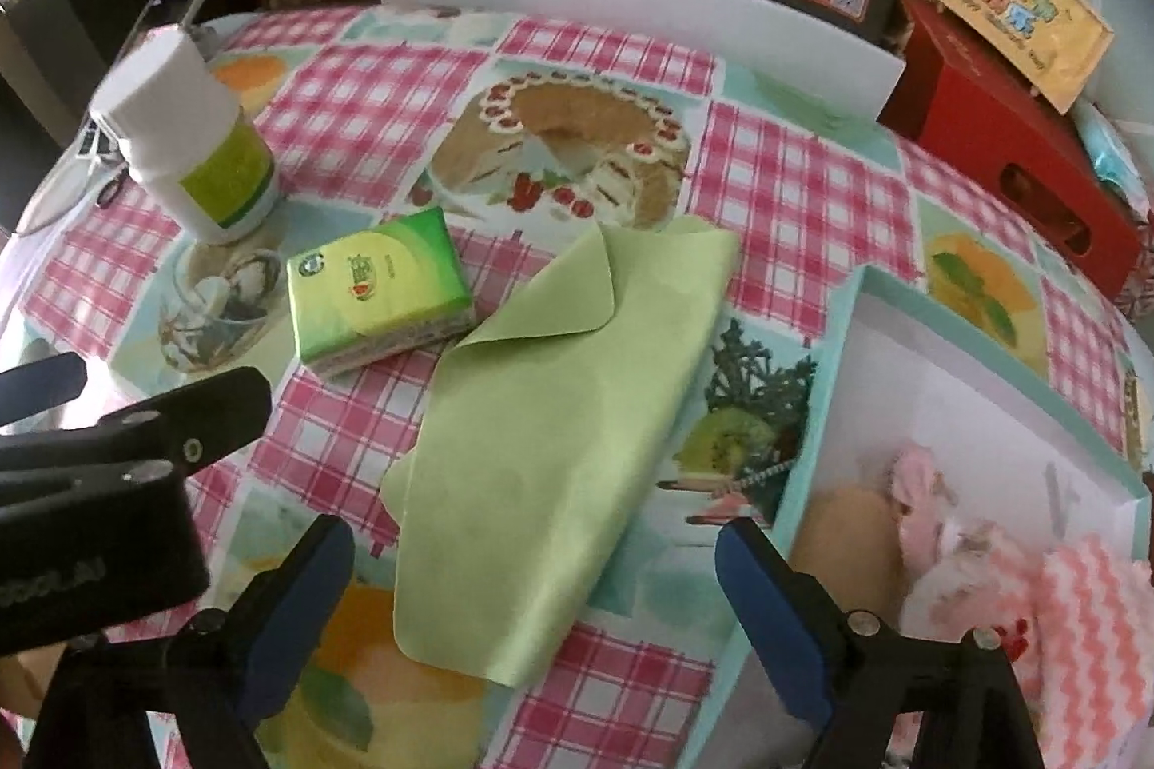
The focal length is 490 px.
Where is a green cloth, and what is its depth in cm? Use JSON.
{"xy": [528, 468], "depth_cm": 15.6}
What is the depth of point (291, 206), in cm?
20.5
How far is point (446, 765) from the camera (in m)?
0.12
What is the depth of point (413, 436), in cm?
16.2
